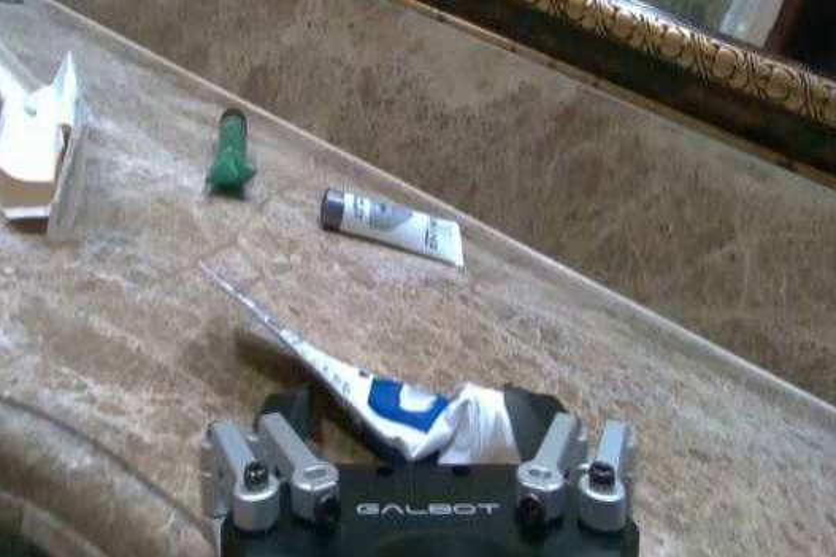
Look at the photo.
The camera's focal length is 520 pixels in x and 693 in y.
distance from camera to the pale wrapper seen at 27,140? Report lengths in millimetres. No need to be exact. 301 mm.
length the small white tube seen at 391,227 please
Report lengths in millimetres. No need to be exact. 117 mm.
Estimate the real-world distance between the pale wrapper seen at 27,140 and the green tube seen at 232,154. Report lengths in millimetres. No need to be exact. 125 mm.
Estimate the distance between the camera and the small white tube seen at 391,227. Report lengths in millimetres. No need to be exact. 389 mm.
